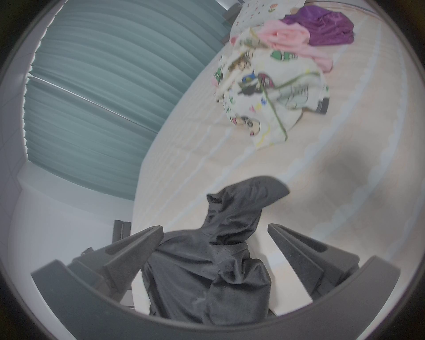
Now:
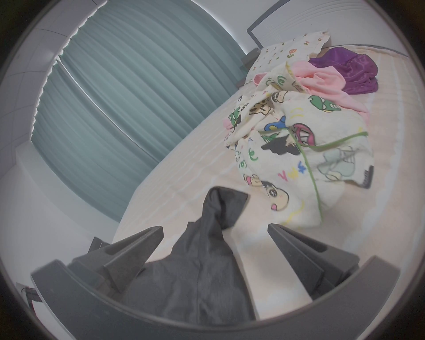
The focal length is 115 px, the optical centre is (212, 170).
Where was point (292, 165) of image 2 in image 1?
[257, 100]
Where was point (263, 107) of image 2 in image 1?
[240, 64]
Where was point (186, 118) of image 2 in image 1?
[176, 85]
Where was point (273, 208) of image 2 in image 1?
[251, 134]
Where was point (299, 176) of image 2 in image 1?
[262, 107]
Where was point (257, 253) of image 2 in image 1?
[244, 167]
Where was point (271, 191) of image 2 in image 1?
[248, 123]
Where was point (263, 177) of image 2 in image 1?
[241, 113]
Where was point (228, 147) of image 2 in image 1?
[217, 101]
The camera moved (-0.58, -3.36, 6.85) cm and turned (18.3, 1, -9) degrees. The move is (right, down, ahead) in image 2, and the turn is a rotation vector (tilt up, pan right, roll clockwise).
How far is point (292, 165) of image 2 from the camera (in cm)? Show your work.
In image 1: (257, 100)
Lens distortion: too large to triangulate
Depth by eye ≈ 10.0 cm
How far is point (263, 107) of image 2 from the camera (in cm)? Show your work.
In image 1: (240, 64)
Lens distortion: too large to triangulate
Depth by eye ≈ 17.6 cm
